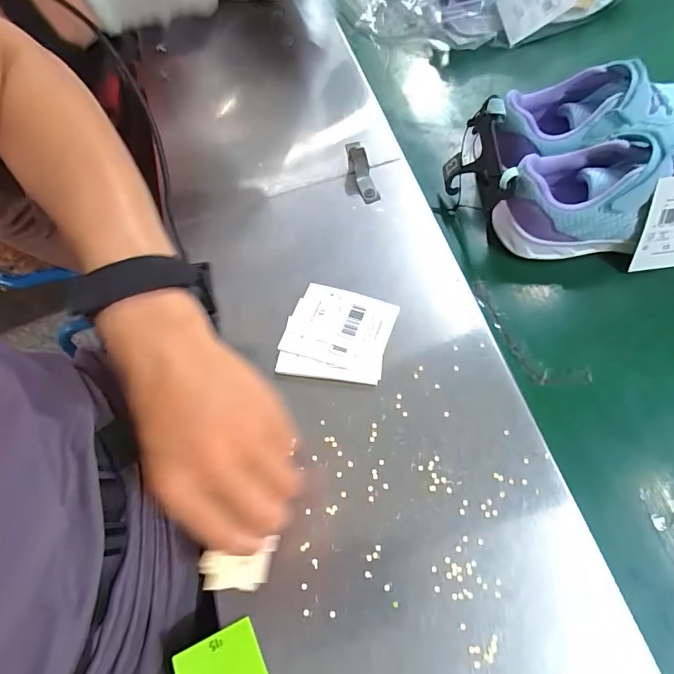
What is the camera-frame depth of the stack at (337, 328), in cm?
35.6
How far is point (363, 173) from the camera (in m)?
0.420
